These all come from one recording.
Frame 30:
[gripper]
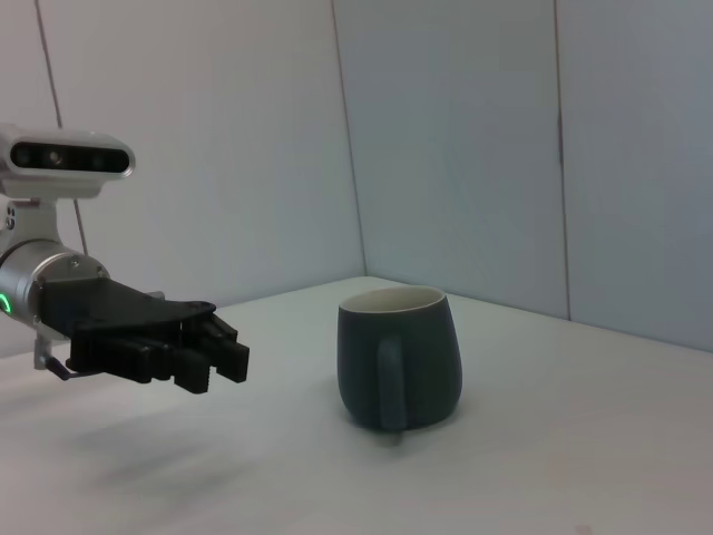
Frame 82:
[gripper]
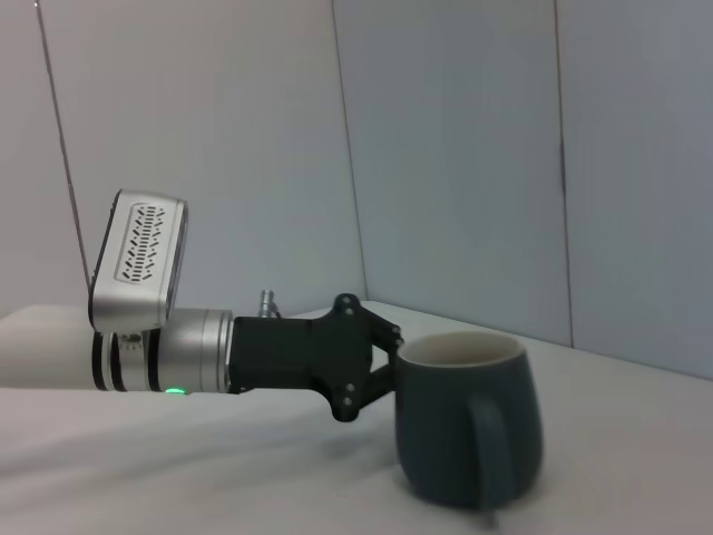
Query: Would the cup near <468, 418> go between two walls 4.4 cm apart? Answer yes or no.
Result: No.
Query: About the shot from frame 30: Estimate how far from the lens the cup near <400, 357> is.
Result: ~46.4 cm.
